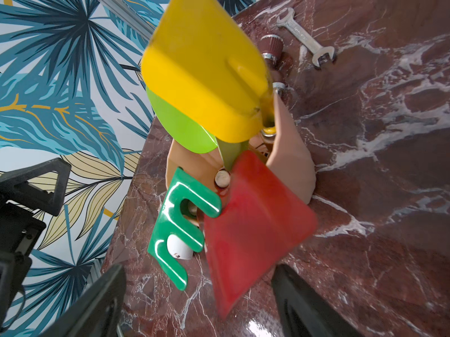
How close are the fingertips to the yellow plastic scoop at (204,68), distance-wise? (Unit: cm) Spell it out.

Ten centimetres

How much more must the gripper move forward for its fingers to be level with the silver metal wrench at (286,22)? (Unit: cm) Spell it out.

Thirty-one centimetres

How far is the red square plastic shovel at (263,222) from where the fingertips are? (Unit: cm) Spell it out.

Four centimetres

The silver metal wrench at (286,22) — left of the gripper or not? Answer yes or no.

No

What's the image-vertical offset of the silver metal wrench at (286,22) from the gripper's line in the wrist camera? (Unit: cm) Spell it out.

Up by fourteen centimetres

